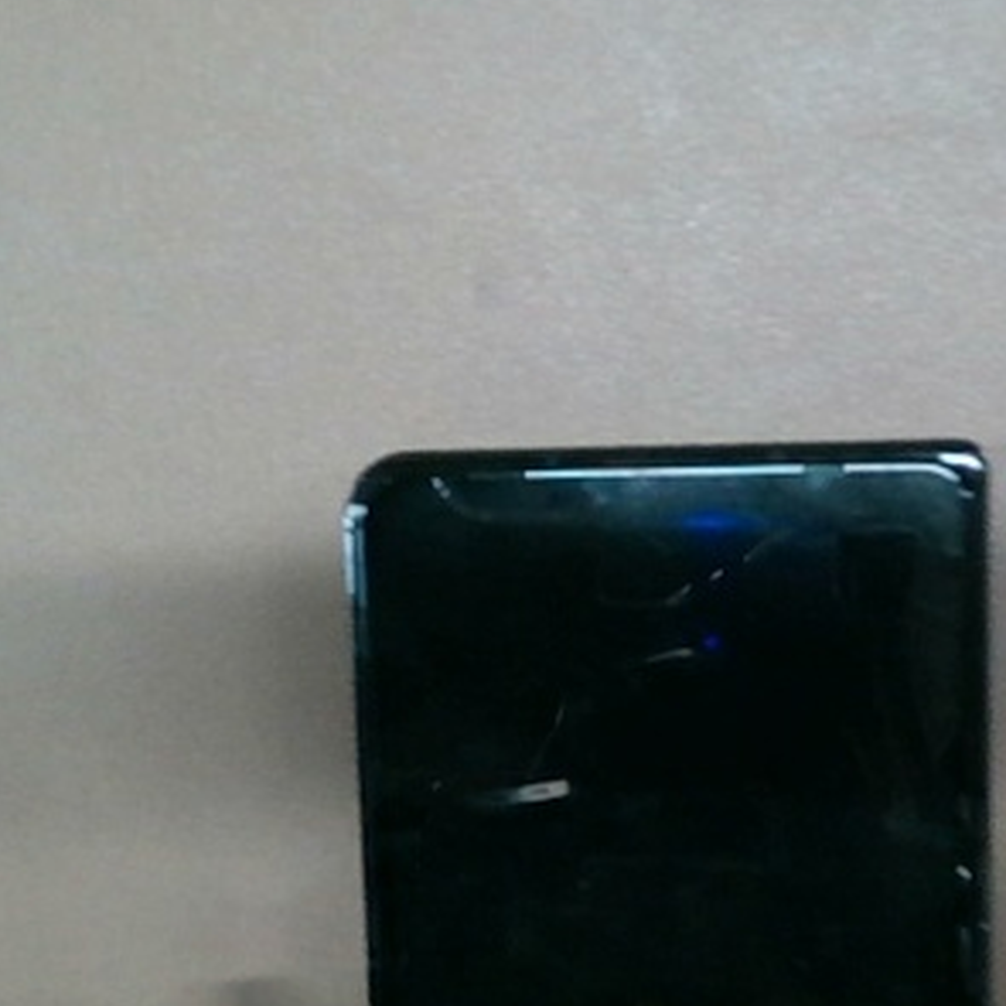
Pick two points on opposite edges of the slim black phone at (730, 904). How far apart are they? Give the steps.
Real size ≈ 6.8 cm
Edges: (370, 908), (987, 902)
Size in the image = sqrt((987 - 370)^2 + (908 - 902)^2) = 617 px
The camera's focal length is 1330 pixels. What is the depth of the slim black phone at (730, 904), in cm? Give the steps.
Depth = focal length * real size / size in the image = 1330 * 6.8 / 617 = 14.7 cm
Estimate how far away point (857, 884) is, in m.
0.145
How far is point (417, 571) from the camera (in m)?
0.142
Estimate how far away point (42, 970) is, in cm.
16.0
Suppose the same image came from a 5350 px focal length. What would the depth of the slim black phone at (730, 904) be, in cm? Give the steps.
Depth = focal length * real size / size in the image = 5350 * 6.8 / 617 = 59.0 cm
